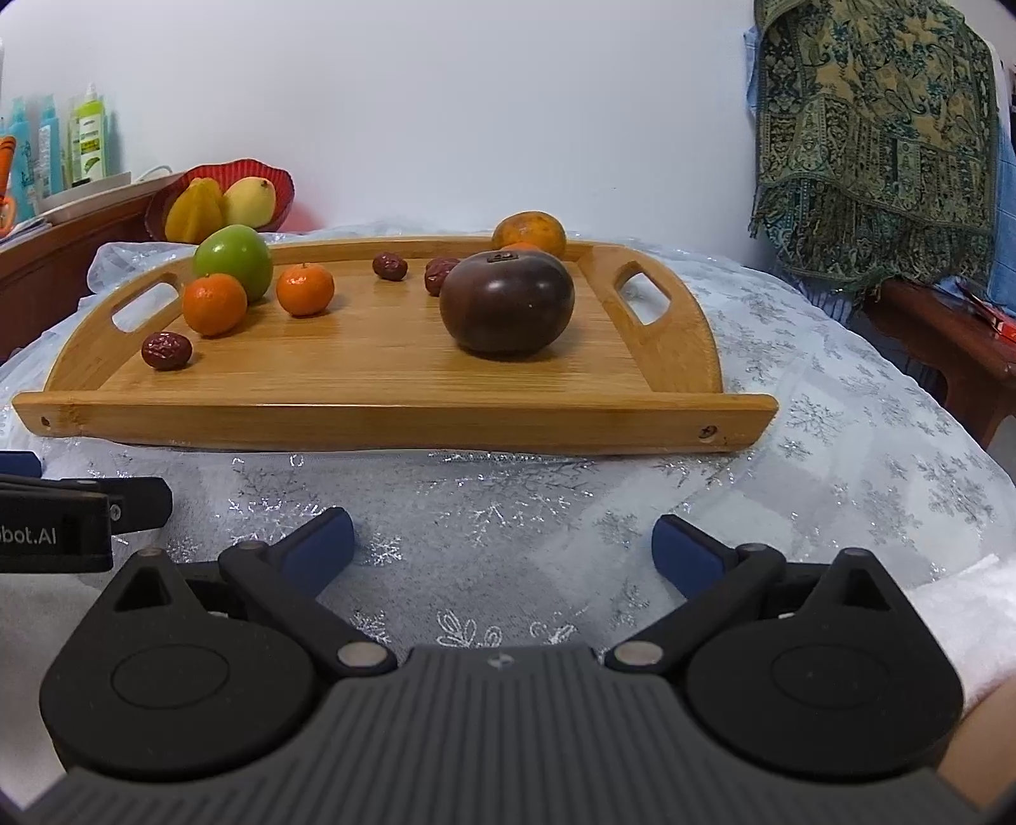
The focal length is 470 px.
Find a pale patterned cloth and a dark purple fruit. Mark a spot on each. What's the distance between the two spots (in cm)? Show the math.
Pale patterned cloth: pixel (477, 548), depth: about 14.6 cm
Dark purple fruit: pixel (506, 302), depth: about 20.4 cm
Offset in the image plane: about 9.1 cm
Depth offset = 20.4 - 14.6 = 5.8 cm
Total distance = sqrt(offset in the image plane^2 + depth offset^2) = sqrt(9.1^2 + 5.8^2) = 10.8 cm
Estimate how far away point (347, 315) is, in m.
0.27
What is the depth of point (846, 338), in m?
0.34
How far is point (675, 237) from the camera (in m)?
0.68
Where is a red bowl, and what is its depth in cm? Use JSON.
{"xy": [227, 173], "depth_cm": 56.1}
